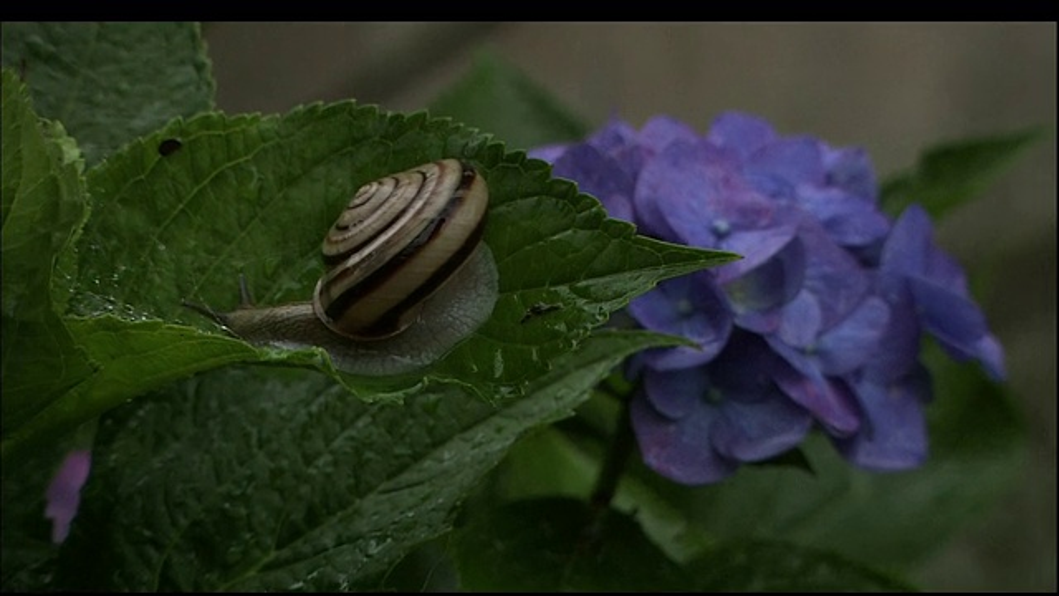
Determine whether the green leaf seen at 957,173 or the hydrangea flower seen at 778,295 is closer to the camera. hydrangea flower
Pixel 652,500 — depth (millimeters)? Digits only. 716
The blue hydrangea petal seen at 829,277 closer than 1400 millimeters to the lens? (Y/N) Y.
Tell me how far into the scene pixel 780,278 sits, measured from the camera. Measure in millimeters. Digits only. 563
